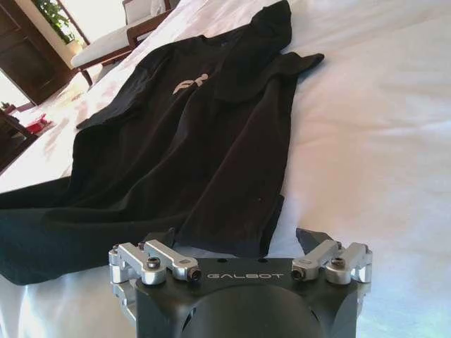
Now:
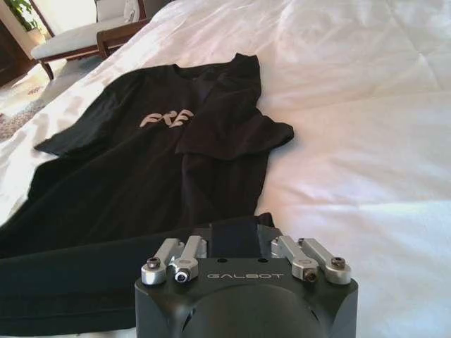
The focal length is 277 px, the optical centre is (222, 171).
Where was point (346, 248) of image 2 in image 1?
[408, 168]
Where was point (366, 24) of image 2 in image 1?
out of view
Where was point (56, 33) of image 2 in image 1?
[91, 41]
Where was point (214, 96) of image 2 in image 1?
[245, 50]
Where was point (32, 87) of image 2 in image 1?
[75, 94]
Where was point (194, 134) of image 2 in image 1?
[227, 87]
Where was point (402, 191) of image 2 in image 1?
out of view
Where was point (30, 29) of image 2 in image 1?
[69, 41]
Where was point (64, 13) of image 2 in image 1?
[97, 21]
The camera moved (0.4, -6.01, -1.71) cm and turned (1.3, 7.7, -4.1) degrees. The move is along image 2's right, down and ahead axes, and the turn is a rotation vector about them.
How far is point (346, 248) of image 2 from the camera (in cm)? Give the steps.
Match in image 1: (408, 168)
Lens distortion: small
Without the rotation = (408, 168) rotated by (-1.3, -7.7, 4.1) degrees = (358, 185)
Disparity in y = 185 − 248 = -63 px
Pixels from centre = 185 − 171 = 14 px
Depth = (focal length × move down − pixels from centre × move ahead) / disparity = (277 × (-6.01) − 14 × (-1.71)) / (-63) = (-1664.77 − (-23.94)) / (-63) = -1640.83 / (-63) = 26.0 cm
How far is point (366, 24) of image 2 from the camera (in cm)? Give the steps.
Match in image 1: out of view, so can't triangulate
Estimated depth ≈ 60.7 cm
